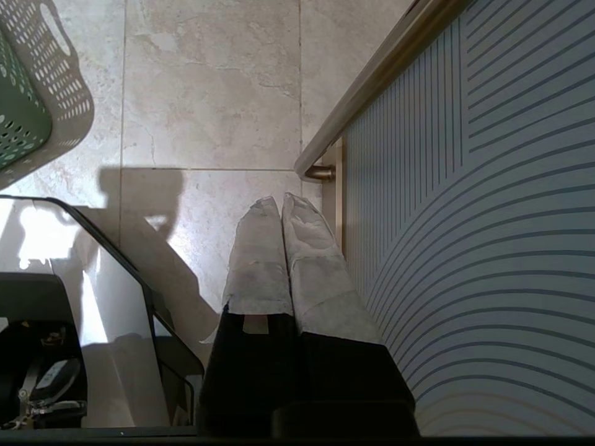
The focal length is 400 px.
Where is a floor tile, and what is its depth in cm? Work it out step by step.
Pixel: (213, 48)
Opposite edges: (124, 84), (299, 84)
Apparent size = 299 − 124 = 175 px
Actual size ≈ 32.3 cm
Distance from the camera = focal length × actual size / apparent size = 400 × 32.3 / 175 = 73.8 cm
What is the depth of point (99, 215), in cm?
71.8
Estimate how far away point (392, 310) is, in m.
0.44
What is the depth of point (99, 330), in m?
0.47
